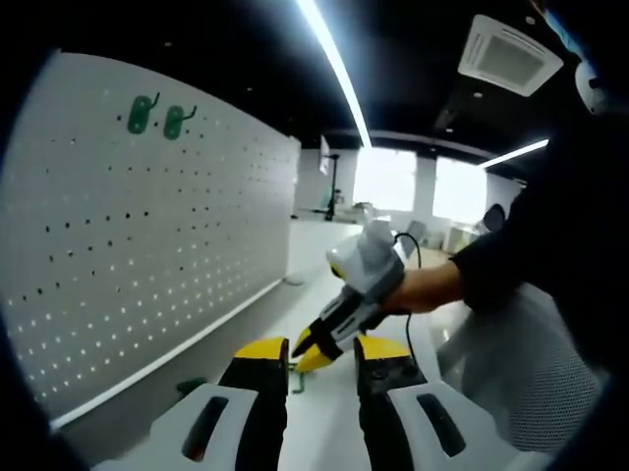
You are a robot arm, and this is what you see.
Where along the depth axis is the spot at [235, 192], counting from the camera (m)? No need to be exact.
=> about 0.33 m
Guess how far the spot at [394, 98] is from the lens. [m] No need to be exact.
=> about 2.81 m
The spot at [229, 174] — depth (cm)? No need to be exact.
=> about 30 cm
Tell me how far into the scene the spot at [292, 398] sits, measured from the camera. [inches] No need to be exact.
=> about 8 in
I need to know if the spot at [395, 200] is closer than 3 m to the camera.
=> nope
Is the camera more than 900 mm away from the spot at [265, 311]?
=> nope
